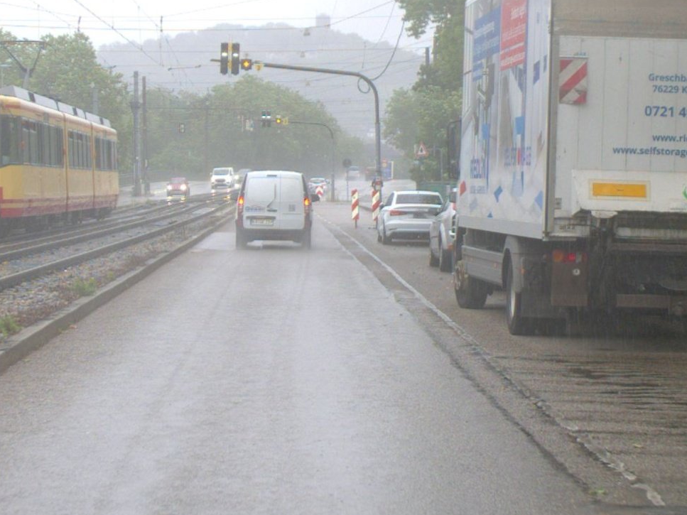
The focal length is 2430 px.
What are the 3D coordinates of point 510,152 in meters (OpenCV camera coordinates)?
(1.81, -1.14, 26.57)

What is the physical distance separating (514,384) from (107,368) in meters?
3.28

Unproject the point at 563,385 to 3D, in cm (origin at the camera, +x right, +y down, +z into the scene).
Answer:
(173, 100, 1927)

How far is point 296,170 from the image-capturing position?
55.2 meters

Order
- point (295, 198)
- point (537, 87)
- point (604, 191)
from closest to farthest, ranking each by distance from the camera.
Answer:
point (604, 191), point (537, 87), point (295, 198)

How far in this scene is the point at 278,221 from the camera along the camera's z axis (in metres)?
55.0

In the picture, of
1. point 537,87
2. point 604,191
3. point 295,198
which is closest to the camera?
point 604,191

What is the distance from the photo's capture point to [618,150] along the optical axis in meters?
22.3

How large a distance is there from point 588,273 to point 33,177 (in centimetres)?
3661

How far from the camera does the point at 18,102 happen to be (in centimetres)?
5753

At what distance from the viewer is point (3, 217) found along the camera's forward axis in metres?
59.2

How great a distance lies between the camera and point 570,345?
77.9ft

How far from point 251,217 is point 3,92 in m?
7.13

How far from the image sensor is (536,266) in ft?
80.9

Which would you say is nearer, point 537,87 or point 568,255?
point 568,255

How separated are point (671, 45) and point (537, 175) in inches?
94.8

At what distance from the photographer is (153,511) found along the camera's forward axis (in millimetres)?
11183

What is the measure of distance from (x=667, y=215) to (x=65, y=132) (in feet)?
141

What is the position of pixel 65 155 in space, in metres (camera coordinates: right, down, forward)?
(-7.31, -2.67, 63.78)

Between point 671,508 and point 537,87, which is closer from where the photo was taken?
point 671,508

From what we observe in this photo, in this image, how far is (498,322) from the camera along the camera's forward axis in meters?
27.6

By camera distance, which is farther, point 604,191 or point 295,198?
point 295,198

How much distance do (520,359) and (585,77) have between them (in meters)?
2.64
